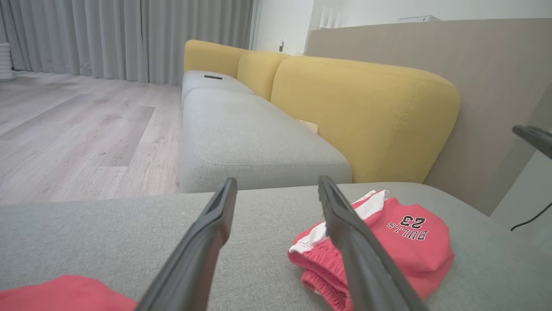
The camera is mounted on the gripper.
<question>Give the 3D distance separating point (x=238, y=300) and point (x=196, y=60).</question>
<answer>roughly 281.4 cm</answer>
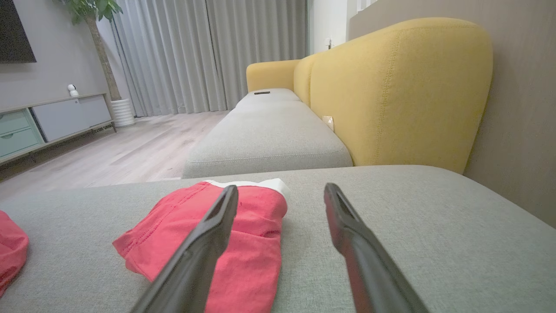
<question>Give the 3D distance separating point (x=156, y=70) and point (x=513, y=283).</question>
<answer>roughly 430.9 cm</answer>
